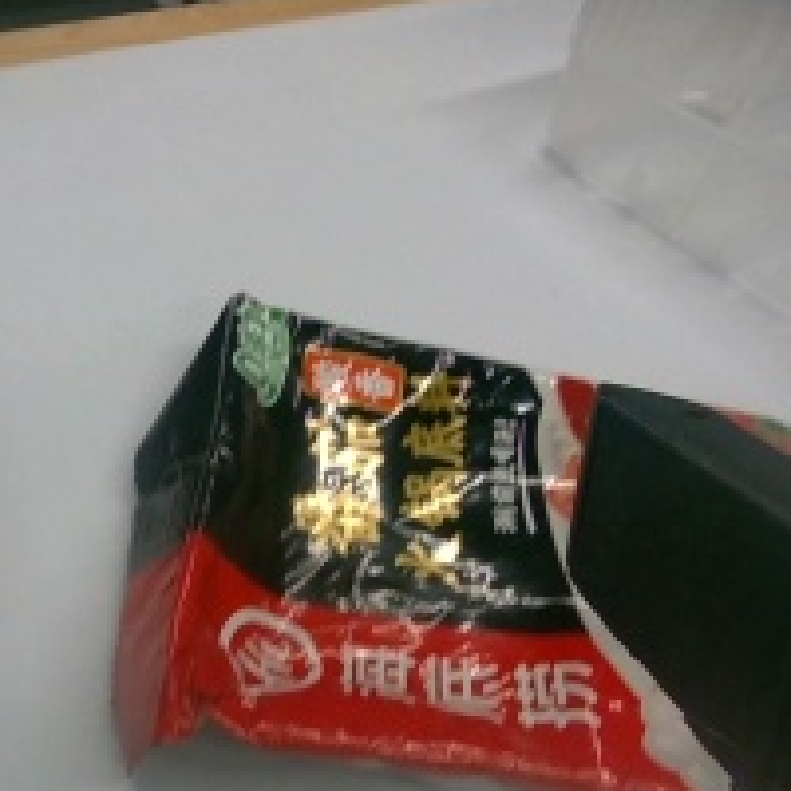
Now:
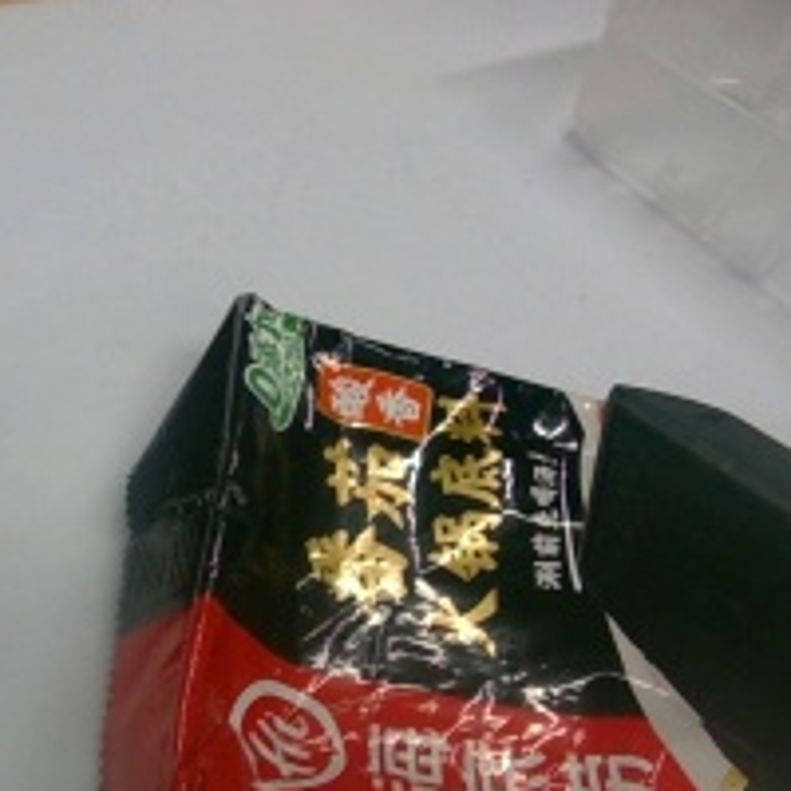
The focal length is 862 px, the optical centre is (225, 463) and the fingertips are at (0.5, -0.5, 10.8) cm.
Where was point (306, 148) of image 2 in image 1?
[298, 171]
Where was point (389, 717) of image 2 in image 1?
[361, 639]
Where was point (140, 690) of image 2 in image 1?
[143, 619]
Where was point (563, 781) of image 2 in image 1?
[513, 686]
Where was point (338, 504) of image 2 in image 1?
[320, 466]
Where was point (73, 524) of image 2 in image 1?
[88, 494]
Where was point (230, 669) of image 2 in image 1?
[218, 597]
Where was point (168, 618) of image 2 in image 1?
[166, 557]
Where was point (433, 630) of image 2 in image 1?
[401, 568]
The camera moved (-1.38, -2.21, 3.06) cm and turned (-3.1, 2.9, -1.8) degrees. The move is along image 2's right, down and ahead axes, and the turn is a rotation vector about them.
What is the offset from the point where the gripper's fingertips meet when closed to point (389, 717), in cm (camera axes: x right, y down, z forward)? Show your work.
In image 1: (361, 639)
Lens distortion: small
With the camera's turn undone = (361, 639) rotated by (3.1, -2.9, 1.8) degrees = (311, 593)
Disparity in y = 593 - 717 = -124 px
Pixels from centre = 593 - 463 = 130 px
Depth = (focal length · move down - pixels from centre · move ahead) / disparity = (862 · (-2.21) - 130 · 3.06) / (-124) = (-1905.02 - 397.8) / (-124) = -2302.82 / (-124) = 18.6 cm
Right of the camera = (x - centre x) · depth / focal length = (389 - 225) · 18.6 / 862 = 3.5 cm
Down from the camera = (y - centre y) · depth / focal length = (717 - 463) · 18.6 / 862 = 5.5 cm
From the fingertips = (right, down, depth) - fingertips = (3.5, 5.5, 18.6) - (0.5, -0.5, 10.8) = (3.0, 6.0, 7.8) cm
Between the fingers? no
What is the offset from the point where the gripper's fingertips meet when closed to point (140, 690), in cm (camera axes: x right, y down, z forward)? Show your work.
In image 1: (143, 619)
Lens distortion: small
With the camera's turn undone = (143, 619) rotated by (3.1, -2.9, 1.8) degrees = (95, 569)
Disparity in y = 569 - 690 = -121 px
Pixels from centre = 569 - 463 = 106 px
Depth = (focal length · move down - pixels from centre · move ahead) / disparity = (862 · (-2.21) - 106 · 3.06) / (-121) = (-1905.02 - 324.36) / (-121) = -2229.38 / (-121) = 18.4 cm
Right of the camera = (x - centre x) · depth / focal length = (140 - 225) · 18.4 / 862 = -1.8 cm
Down from the camera = (y - centre y) · depth / focal length = (690 - 463) · 18.4 / 862 = 4.8 cm
From the fingertips = (right, down, depth) - fingertips = (-1.8, 4.8, 18.4) - (0.5, -0.5, 10.8) = (-2.3, 5.3, 7.6) cm
Between the fingers? no
